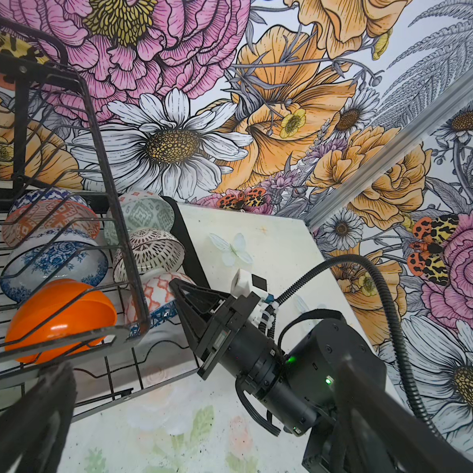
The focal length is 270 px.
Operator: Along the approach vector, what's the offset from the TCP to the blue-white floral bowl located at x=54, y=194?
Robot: 10.0 inches.
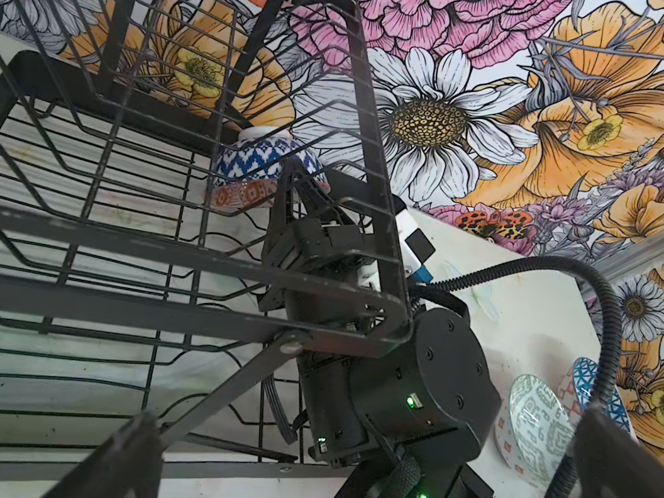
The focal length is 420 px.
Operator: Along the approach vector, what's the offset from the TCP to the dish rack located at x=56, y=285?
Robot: 1.2 inches.
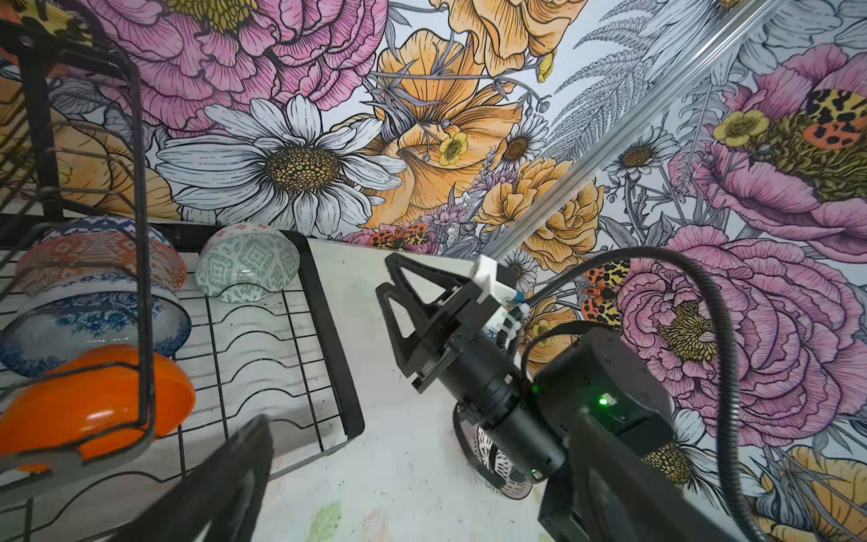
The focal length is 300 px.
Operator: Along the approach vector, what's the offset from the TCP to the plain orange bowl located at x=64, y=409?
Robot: 3.4 inches.
